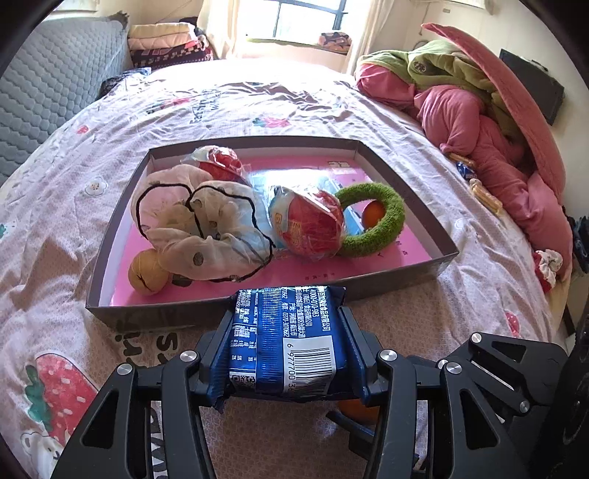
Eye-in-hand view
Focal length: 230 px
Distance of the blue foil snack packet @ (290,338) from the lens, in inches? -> roughly 3.6 in
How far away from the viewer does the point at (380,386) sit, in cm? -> roughly 6.5 cm
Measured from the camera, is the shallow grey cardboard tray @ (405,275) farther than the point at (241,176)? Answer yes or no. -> no
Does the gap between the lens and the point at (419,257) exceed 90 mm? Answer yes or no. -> yes
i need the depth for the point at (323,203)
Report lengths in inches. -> roughly 5.7 in
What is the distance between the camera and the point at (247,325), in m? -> roughly 0.095 m
